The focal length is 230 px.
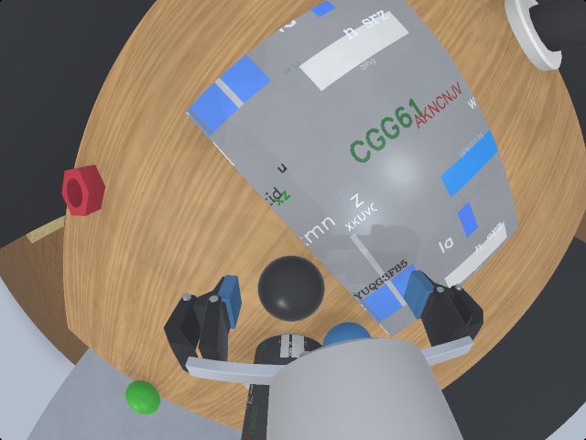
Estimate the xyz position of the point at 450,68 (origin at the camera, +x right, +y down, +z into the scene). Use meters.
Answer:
(0.104, -0.100, 0.101)

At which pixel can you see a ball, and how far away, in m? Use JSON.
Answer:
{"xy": [291, 288], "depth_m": 0.120}

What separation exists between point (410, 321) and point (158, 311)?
0.759ft

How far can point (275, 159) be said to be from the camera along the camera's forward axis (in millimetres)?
125

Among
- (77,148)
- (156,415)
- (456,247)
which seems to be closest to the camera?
(456,247)

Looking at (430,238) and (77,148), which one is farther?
(77,148)

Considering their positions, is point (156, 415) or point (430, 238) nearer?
point (430, 238)

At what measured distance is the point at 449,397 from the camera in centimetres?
34.0

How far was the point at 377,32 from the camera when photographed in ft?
0.319

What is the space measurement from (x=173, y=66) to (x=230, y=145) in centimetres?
7.6

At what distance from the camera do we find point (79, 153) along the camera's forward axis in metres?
0.131

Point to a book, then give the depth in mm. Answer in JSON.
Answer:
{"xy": [366, 149], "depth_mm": 122}

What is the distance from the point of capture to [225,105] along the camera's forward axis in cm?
11.5

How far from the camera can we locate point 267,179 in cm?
12.8

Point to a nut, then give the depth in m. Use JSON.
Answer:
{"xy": [89, 190], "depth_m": 0.122}

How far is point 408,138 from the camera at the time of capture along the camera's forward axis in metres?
0.119

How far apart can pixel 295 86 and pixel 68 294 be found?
358 mm

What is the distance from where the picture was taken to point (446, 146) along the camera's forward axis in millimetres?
119

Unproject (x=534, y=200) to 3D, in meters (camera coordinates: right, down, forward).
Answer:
(0.250, -0.020, 0.139)

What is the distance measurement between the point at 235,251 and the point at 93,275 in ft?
0.576
